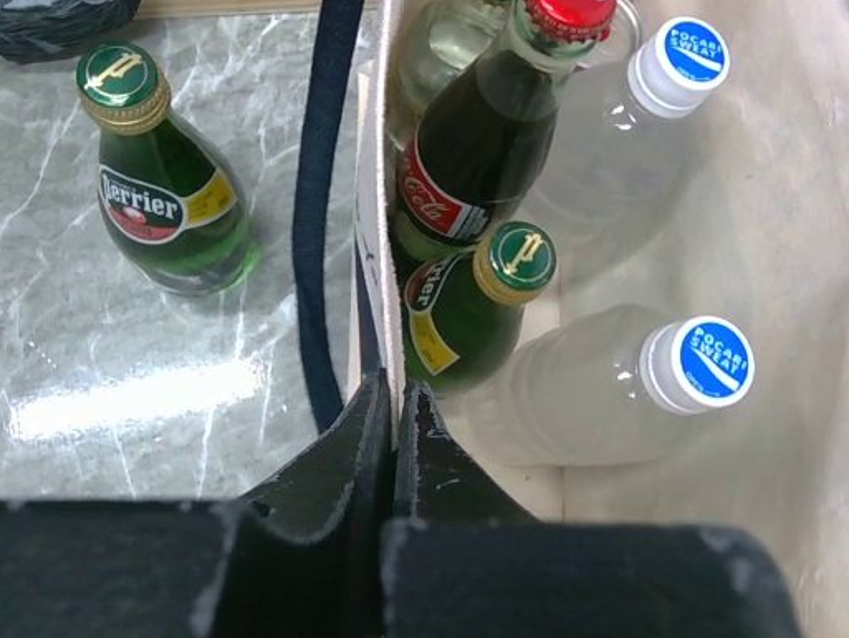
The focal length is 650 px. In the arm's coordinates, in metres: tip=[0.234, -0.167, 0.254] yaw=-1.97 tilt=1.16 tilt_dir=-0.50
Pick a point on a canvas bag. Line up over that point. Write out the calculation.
Canvas bag: pixel (811, 236)
Where the gripper would land: (326, 450)
Gap right in the picture ≈ 0.161 m
Gap up in the picture ≈ 0.072 m
Picture right, in the arm's axes = (cos(yaw), sin(yaw)) = (cos(-1.97), sin(-1.97)) = (-0.389, -0.921)
Picture up, in the arm's axes = (-sin(yaw), cos(yaw)) = (0.921, -0.389)
Move = gap right × picture right + gap up × picture up = 0.161 × (-0.389, -0.921) + 0.072 × (0.921, -0.389) = (0.004, -0.176) m
New position = tip + move = (0.234, -0.167) + (0.004, -0.176) = (0.238, -0.343) m
Length of the move = √(0.004² + (-0.176)²) = 0.176 m
Lined up to begin with (within 0.02 m)? 0.176 ≥ 0.02, so no
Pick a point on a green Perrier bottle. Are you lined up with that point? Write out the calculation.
Green Perrier bottle: pixel (465, 299)
Where the gripper would land: (326, 450)
Gap right in the picture ≈ 0.041 m
Gap up in the picture ≈ 0.052 m
Picture right, in the arm's axes = (cos(yaw), sin(yaw)) = (cos(-1.97), sin(-1.97)) = (-0.389, -0.921)
Picture up, in the arm's axes = (-sin(yaw), cos(yaw)) = (0.921, -0.389)
Move = gap right × picture right + gap up × picture up = 0.041 × (-0.389, -0.921) + 0.052 × (0.921, -0.389) = (0.032, -0.058) m
New position = tip + move = (0.234, -0.167) + (0.032, -0.058) = (0.266, -0.225) m
Length of the move = √(0.032² + (-0.058)²) = 0.066 m
Lined up (within 0.02 m)? 0.066 ≥ 0.02, so no
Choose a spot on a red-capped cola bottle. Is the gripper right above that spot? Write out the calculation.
Red-capped cola bottle: pixel (475, 153)
Where the gripper would land: (326, 450)
Gap right in the picture ≈ 0.038 m
Gap up in the picture ≈ 0.103 m
Picture right, in the arm's axes = (cos(yaw), sin(yaw)) = (cos(-1.97), sin(-1.97)) = (-0.389, -0.921)
Picture up, in the arm's axes = (-sin(yaw), cos(yaw)) = (0.921, -0.389)
Move = gap right × picture right + gap up × picture up = 0.038 × (-0.389, -0.921) + 0.103 × (0.921, -0.389) = (0.080, -0.075) m
New position = tip + move = (0.234, -0.167) + (0.080, -0.075) = (0.314, -0.242) m
Length of the move = √(0.080² + (-0.075)²) = 0.110 m
Lined up (within 0.02 m)? 0.110 ≥ 0.02, so no
